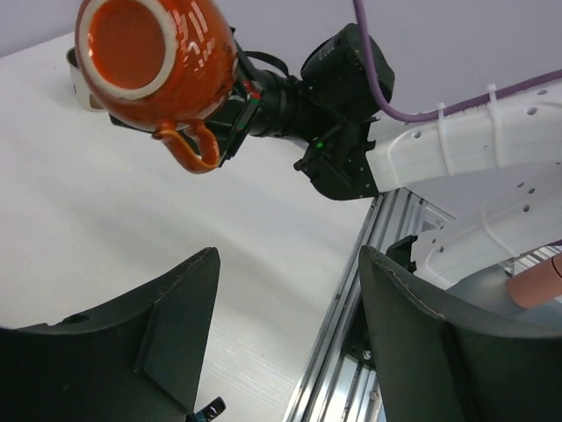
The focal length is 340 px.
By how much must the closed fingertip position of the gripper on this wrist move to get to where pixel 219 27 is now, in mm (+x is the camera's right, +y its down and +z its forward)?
(-38, -121, 40)

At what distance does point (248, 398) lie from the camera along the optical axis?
425 mm

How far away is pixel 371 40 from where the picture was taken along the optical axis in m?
0.285

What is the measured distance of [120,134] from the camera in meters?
0.588

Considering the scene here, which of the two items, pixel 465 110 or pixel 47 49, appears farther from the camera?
pixel 47 49

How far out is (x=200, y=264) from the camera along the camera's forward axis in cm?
12.1

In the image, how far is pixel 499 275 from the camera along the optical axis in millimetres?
704

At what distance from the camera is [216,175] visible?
0.609m

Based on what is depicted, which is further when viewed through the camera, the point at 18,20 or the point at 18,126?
the point at 18,20

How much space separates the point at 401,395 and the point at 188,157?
6.54 inches

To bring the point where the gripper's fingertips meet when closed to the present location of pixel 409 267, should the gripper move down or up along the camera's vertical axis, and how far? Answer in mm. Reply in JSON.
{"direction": "down", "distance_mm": 52}

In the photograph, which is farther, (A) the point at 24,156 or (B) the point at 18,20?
(B) the point at 18,20

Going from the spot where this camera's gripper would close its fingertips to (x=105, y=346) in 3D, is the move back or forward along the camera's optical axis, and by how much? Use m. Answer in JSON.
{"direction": "back", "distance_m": 0.089}

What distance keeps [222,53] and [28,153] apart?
0.473 meters

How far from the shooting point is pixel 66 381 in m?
0.055

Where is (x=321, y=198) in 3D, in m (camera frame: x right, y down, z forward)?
(0.070, -0.026, 0.664)

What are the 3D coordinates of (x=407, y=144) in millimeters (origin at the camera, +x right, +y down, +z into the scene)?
(110, -60, 308)

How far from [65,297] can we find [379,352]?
0.433 m

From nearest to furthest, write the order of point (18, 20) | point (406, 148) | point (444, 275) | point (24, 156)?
point (406, 148), point (444, 275), point (24, 156), point (18, 20)

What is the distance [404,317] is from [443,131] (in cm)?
24.8

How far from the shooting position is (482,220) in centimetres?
36.2

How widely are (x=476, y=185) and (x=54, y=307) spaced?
2.451 ft

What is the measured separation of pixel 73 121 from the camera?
570 mm

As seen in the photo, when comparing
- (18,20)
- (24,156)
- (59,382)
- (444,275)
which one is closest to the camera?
(59,382)

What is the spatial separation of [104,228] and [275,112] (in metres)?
0.331

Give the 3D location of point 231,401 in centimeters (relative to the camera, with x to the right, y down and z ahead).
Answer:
(-6.6, 23.2, 41.7)

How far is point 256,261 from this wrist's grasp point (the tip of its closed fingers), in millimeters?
396
